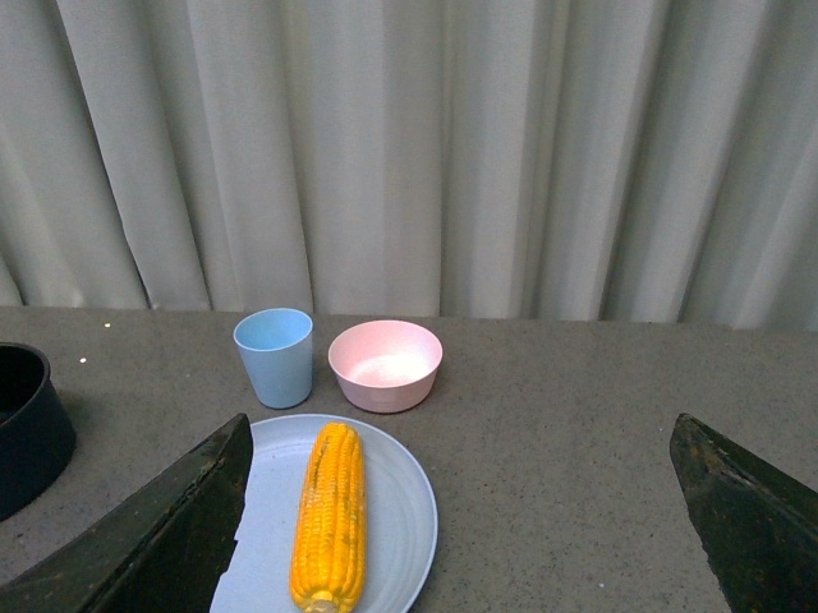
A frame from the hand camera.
Prompt: Quick one: fingertip distance to the corn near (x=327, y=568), in millimetres?
Response: I estimate 269 millimetres.

